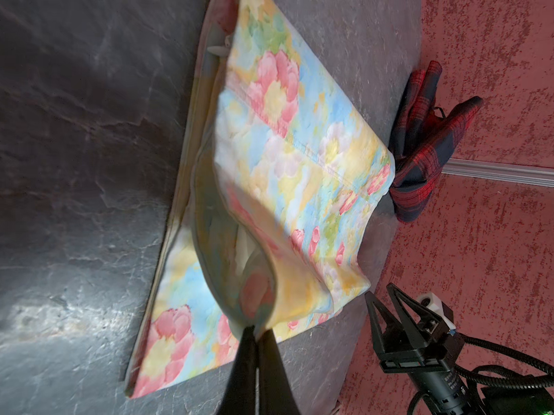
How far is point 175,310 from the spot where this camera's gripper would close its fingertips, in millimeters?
69

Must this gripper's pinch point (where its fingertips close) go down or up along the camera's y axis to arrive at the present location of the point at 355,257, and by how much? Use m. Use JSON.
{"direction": "down", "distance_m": 0.027}

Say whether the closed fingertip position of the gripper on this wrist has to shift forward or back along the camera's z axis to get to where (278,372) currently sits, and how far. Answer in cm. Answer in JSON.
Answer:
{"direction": "back", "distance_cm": 2.5}

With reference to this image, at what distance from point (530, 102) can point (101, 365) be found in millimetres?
764

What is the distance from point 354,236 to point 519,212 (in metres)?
0.585

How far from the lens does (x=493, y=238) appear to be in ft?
2.200

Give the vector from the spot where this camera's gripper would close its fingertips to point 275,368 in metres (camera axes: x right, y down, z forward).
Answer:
(0.008, -0.005, -0.023)

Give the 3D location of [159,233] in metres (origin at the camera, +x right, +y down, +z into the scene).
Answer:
(-0.065, 0.013, 0.124)

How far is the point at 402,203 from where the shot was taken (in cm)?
51.8

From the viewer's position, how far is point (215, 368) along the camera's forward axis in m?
0.191

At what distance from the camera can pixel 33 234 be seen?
0.082 meters

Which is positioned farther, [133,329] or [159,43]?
[133,329]

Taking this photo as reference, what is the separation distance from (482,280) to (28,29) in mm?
866

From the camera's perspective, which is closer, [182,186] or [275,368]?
[275,368]

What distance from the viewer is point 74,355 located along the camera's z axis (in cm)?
10.2

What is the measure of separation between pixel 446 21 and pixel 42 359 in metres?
0.640

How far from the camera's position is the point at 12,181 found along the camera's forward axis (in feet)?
0.242

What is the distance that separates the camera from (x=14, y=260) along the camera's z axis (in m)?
0.079

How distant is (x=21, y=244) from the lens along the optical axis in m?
0.079

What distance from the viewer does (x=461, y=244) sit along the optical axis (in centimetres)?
69.5

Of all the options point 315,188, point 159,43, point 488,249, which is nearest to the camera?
point 159,43

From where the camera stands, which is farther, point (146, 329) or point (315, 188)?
point (315, 188)

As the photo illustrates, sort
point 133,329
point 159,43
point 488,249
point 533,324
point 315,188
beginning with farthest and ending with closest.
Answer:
point 488,249 → point 533,324 → point 315,188 → point 133,329 → point 159,43

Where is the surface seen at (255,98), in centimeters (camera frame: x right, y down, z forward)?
(-1.2, -5.5, 12.5)

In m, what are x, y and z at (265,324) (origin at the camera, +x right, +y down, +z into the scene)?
(-0.005, 0.041, 0.089)

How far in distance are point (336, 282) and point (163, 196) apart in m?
0.244

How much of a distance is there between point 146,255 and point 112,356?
0.173 ft
